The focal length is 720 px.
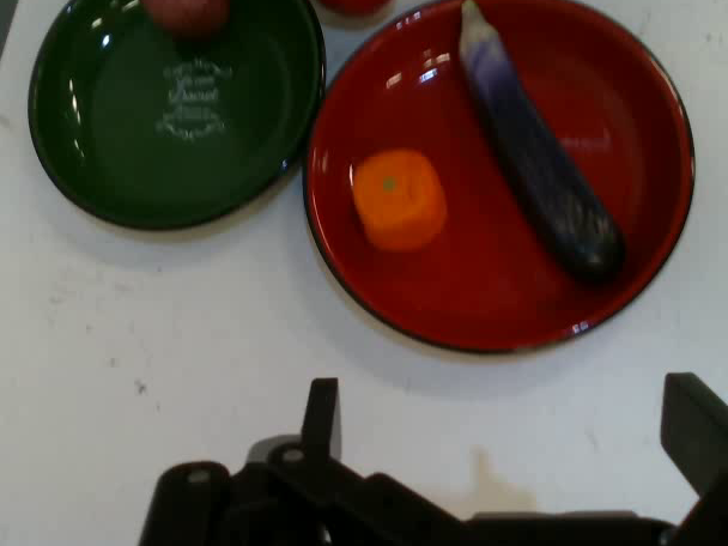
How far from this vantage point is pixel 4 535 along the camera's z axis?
1.649 feet

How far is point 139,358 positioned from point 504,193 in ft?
0.93

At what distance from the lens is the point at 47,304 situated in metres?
0.54

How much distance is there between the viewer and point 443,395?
476mm

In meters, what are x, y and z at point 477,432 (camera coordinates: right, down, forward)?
(0.073, 0.103, 0.467)

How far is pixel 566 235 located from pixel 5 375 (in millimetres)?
406

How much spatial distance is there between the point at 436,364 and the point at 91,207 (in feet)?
0.88

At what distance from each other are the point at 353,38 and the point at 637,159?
0.737 ft

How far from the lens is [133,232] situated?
1.778ft

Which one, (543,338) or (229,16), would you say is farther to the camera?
(229,16)

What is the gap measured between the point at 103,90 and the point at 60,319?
0.18 meters

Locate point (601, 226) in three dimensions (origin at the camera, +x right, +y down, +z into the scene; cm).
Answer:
(14.6, -2.8, 44.8)

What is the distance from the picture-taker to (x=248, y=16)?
56.3cm

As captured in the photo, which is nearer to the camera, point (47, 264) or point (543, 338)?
point (543, 338)

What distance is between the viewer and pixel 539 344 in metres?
0.44

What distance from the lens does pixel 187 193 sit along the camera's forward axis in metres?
0.54

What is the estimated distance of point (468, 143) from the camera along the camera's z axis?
512mm

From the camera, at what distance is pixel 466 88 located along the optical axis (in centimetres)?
52.2

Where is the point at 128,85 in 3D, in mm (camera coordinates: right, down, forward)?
(-183, -146, 568)

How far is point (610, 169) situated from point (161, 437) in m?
0.36

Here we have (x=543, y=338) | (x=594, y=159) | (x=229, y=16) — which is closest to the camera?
(x=543, y=338)

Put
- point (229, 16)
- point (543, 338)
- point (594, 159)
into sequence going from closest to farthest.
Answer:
point (543, 338), point (594, 159), point (229, 16)

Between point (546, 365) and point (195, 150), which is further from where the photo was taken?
point (195, 150)
